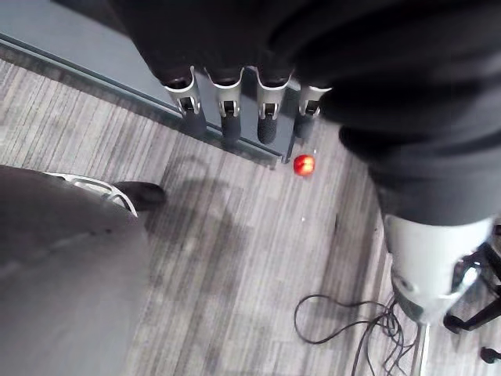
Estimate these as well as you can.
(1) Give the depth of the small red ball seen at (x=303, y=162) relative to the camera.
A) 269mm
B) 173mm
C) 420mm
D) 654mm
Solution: D
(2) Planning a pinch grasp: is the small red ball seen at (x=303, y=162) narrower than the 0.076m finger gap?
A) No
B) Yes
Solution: B
